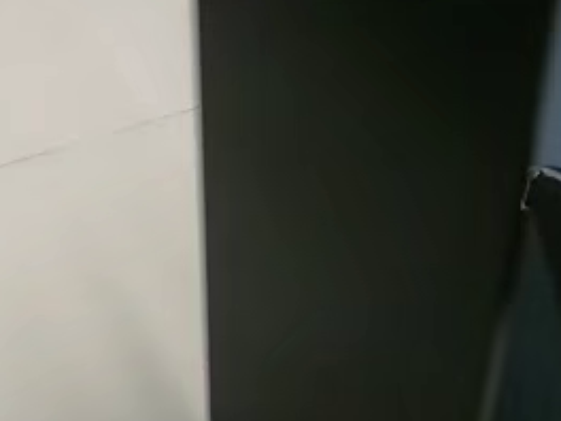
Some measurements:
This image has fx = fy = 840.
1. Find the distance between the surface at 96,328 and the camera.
8 in
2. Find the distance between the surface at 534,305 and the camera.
4 in
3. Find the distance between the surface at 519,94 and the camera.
4 in
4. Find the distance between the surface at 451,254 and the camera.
4 in
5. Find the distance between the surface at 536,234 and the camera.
4 in
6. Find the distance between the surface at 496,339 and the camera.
4 in
